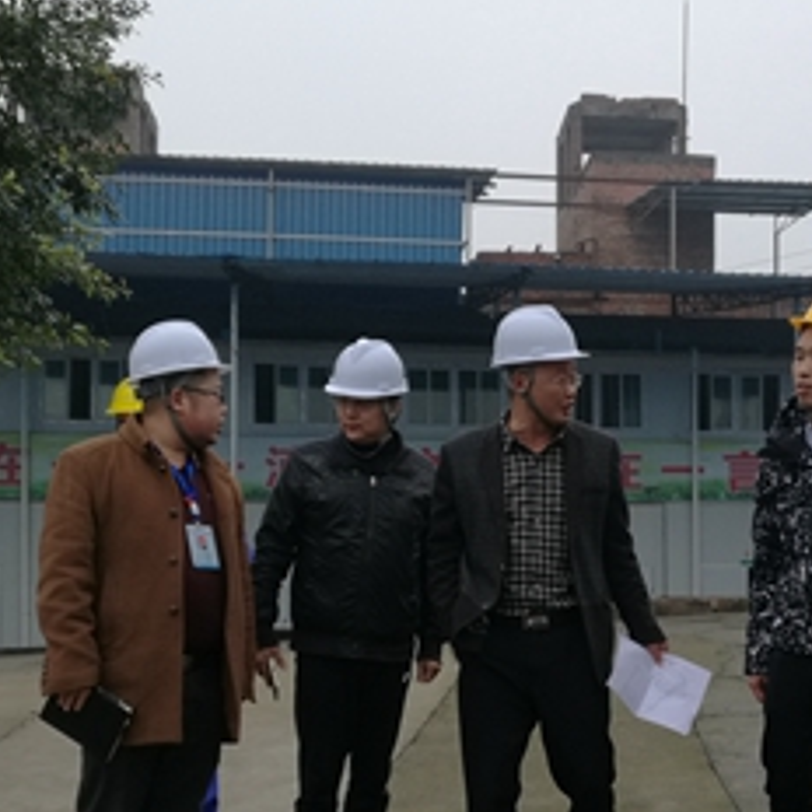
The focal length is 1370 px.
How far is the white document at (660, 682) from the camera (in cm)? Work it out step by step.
Edges: (612, 666), (703, 702)
True size: about 26.3 cm
Size in the image = sqrt((703 - 612)^2 + (702 - 666)^2) = 98 px
Distance = focal length * true size / size in the image = 1370 * 26.3 / 98 = 367.7 cm
